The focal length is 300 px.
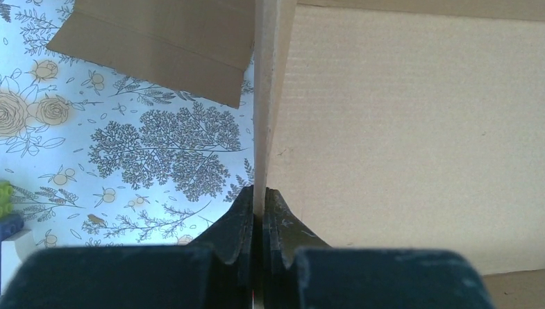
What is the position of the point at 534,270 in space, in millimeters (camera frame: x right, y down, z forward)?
(195, 86, 222)

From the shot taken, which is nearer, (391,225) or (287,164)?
(287,164)

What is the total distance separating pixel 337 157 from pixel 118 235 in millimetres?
255

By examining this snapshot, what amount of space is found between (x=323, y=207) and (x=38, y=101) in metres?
0.287

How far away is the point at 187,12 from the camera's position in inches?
12.39

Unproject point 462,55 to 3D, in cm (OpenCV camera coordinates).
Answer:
(9.9, -5.1, 15.6)

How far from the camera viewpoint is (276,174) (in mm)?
164

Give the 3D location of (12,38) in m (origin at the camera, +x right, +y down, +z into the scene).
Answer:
(-0.242, -0.108, 0.273)

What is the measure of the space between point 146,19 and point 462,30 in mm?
282

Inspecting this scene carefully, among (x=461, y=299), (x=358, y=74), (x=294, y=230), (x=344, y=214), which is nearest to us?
(x=461, y=299)

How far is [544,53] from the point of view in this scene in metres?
0.163

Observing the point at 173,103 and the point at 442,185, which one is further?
the point at 173,103

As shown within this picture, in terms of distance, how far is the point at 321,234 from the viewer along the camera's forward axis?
0.181 m

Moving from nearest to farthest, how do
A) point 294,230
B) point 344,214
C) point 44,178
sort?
point 294,230 → point 344,214 → point 44,178

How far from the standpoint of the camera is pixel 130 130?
1.002 ft

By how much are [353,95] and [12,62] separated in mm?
314

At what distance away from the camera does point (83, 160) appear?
0.294m

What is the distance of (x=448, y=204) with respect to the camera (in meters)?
0.186

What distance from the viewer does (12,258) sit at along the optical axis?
0.834 feet

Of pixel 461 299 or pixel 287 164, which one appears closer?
pixel 461 299

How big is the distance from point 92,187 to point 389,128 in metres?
0.284

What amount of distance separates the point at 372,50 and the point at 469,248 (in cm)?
15.6

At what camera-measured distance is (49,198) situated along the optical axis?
0.939 feet
